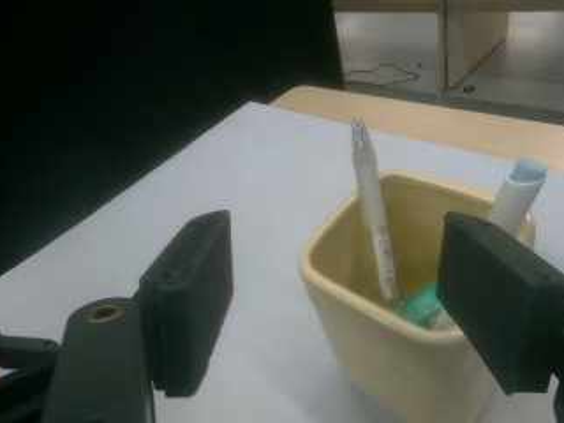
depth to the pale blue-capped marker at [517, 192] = 13.4 centimeters
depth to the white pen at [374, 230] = 18.8 centimeters
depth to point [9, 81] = 89.0 centimeters
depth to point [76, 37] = 95.9 centimeters
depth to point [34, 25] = 89.3 centimeters
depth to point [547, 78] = 156.7 centimeters
